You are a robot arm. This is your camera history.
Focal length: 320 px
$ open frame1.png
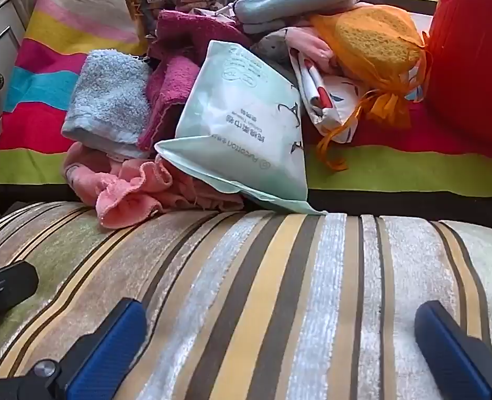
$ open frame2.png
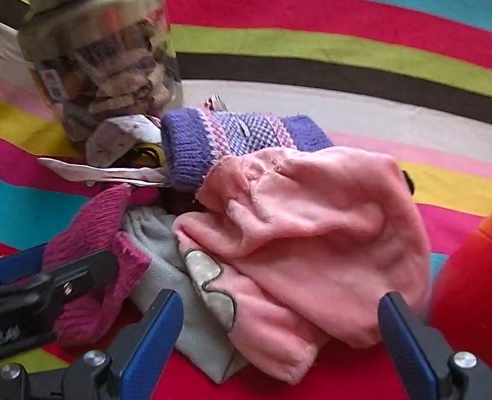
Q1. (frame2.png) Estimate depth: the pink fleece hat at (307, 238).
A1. 16.8 centimetres from the camera.

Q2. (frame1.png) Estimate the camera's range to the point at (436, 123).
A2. Roughly 25.3 centimetres from the viewpoint.

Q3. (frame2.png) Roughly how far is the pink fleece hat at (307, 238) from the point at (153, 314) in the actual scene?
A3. 9.4 centimetres or so.

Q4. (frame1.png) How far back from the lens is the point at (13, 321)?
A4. 12.1 centimetres, roughly.

